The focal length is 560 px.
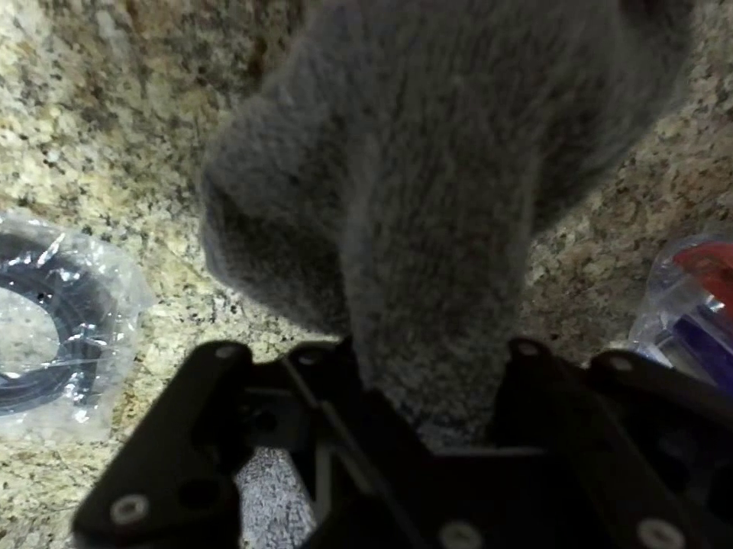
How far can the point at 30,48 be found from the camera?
0.802 feet

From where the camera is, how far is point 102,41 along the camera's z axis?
0.817ft

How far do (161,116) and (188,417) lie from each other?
21.5 cm

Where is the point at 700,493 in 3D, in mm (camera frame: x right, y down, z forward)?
(63, 41, 110)

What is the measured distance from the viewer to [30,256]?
11.03 inches

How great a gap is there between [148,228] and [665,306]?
0.33 m

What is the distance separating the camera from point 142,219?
12.03 inches

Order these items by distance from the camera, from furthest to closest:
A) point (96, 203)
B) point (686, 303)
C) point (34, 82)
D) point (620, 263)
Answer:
1. point (620, 263)
2. point (686, 303)
3. point (96, 203)
4. point (34, 82)

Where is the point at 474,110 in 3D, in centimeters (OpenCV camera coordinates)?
(2.2, -3.4, 11.7)

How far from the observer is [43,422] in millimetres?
362

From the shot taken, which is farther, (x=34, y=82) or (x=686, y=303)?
(x=686, y=303)

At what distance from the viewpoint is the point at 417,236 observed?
0.13 m

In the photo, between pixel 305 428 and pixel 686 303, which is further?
pixel 686 303

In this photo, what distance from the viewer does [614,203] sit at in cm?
36.5

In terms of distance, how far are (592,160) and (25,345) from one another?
1.119 ft

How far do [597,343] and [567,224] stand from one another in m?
0.12

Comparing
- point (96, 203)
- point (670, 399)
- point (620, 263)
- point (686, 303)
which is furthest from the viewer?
point (620, 263)

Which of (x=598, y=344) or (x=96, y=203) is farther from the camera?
(x=598, y=344)

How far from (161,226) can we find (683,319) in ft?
1.06

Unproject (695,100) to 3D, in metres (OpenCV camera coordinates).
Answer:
(0.186, -0.099, 0.333)

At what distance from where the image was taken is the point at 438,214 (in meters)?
0.12

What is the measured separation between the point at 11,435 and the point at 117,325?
0.13 metres

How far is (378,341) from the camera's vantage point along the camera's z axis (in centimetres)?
12.3
